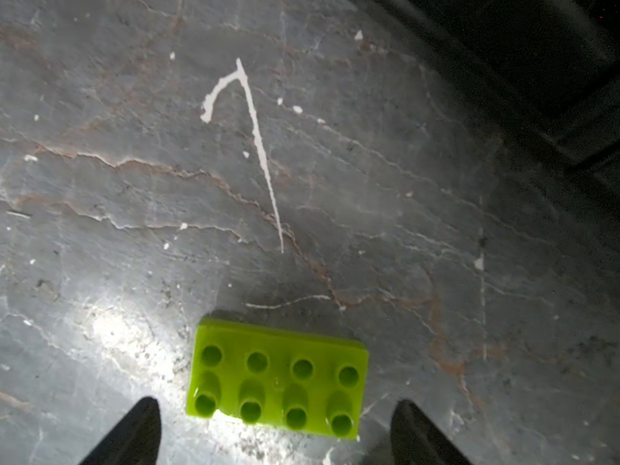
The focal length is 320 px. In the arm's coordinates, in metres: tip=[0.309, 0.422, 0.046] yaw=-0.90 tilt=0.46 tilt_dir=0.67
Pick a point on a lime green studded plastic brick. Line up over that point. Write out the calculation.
Lime green studded plastic brick: at (276, 378)
Spot straight below the gripper: (274, 376)
Offset right in the picture ≈ 0.001 m
Offset up in the picture ≈ -0.001 m
Picture right, in the arm's axes = (cos(yaw), sin(yaw)) = (cos(-0.90), sin(-0.90)) = (0.622, -0.783)
Picture up, in the arm's axes = (-sin(yaw), cos(yaw)) = (0.783, 0.622)
Move = offset right · picture right + offset up · picture up = 0.001 · (0.622, -0.783) + (-0.001) · (0.783, 0.622) = (0.000, -0.001) m
Target = tip + move = (0.309, 0.422) + (0.000, -0.001) = (0.309, 0.421) m
Length of the move = √(0.000² + (-0.001)²) = 0.001 m
Lined up to begin with (within 0.02 m)? 0.001 < 0.02, so yes
